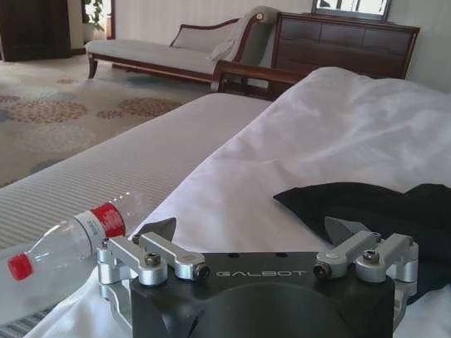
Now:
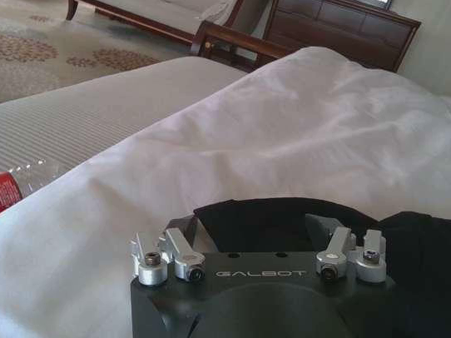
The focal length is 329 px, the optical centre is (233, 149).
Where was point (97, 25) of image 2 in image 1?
[117, 79]
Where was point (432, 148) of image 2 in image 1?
[444, 139]
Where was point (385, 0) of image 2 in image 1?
[381, 12]
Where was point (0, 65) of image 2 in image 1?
[42, 128]
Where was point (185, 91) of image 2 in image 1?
[215, 125]
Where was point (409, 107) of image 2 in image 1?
[420, 108]
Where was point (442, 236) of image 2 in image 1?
out of view
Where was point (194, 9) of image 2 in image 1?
[203, 50]
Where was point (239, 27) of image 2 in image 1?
[247, 60]
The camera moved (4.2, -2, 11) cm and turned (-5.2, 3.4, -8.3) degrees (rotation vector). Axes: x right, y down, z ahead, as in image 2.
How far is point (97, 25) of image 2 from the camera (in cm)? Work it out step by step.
Match in image 1: (117, 79)
Lens distortion: small
With the camera's turn undone = (117, 79) rotated by (5.2, -3.4, 8.3) degrees = (105, 27)
Disparity in x = 105 - 97 = 8 px, too small to triangulate
Depth by eye ≈ 330.9 cm
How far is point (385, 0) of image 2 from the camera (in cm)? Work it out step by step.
Match in image 1: (381, 12)
Lens distortion: small
With the camera's turn undone = (381, 12) rotated by (5.2, -3.4, 8.3) degrees = (384, 2)
Disparity in y = 2 - 0 = 2 px, too small to triangulate
Depth by eye ≈ 287.0 cm
